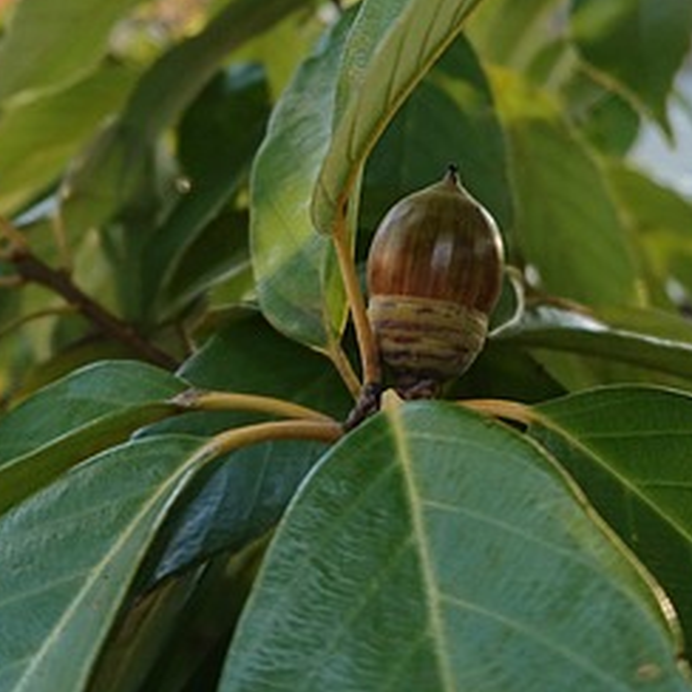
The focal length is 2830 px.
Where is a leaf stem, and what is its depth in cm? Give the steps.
Pixel: (245, 404)
Endpoints: (174, 398), (330, 418)
Size in the image = sqrt((330 - 174)^2 + (418 - 398)^2) = 157 px
Real size ≈ 1.5 cm
Depth = focal length * real size / size in the image = 2830 * 1.5 / 157 = 27.0 cm
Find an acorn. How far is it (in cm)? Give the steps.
Pixel: (432, 285)
Endpoints: (418, 395), (452, 165)
Size in the image = sqrt((452 - 418)^2 + (395 - 165)^2) = 232 px
Real size ≈ 2.2 cm
Depth = focal length * real size / size in the image = 2830 * 2.2 / 232 = 26.8 cm
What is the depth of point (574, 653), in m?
0.219
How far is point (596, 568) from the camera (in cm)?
22.4
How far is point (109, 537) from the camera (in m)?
0.242
